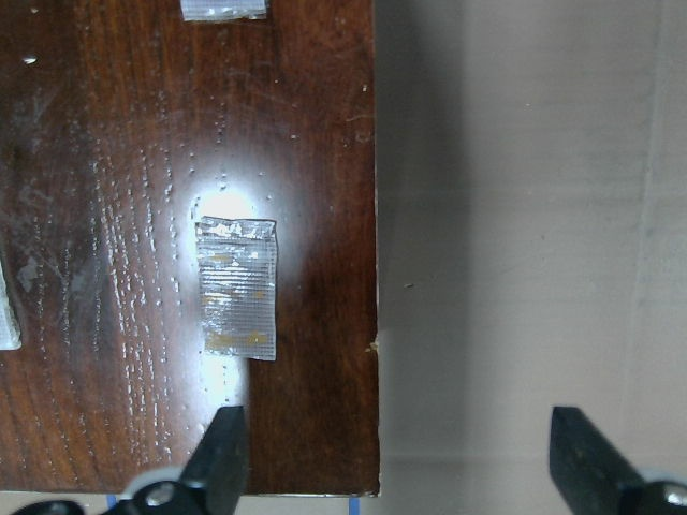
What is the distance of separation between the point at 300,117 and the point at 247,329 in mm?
90

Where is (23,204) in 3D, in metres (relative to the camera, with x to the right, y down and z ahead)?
(-0.136, -0.021, 0.206)

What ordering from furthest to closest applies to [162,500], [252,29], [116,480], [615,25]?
[615,25] → [116,480] → [252,29] → [162,500]

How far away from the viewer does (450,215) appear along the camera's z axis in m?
0.398

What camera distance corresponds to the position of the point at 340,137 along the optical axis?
0.193m

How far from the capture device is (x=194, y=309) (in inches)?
8.37

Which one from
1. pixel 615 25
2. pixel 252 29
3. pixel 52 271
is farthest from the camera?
pixel 615 25

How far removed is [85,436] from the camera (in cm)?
23.0

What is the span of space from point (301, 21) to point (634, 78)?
292 millimetres

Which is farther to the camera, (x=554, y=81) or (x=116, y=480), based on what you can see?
(x=554, y=81)

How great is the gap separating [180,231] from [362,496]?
143mm

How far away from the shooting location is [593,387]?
42.9 cm

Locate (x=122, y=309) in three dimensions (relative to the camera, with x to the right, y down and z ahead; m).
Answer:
(-0.098, 0.023, 0.215)

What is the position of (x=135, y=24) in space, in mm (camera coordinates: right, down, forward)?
(-81, -87, 187)

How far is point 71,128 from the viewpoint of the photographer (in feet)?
0.651

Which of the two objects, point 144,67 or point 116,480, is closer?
point 144,67

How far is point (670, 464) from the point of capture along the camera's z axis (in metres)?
0.444

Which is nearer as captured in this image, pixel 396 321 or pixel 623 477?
pixel 623 477

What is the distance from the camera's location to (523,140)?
38.0cm

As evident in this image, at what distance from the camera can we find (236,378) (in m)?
0.219

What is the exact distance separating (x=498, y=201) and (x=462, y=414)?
19.0 centimetres

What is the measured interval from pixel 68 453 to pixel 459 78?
1.107ft

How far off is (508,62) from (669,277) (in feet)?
0.702
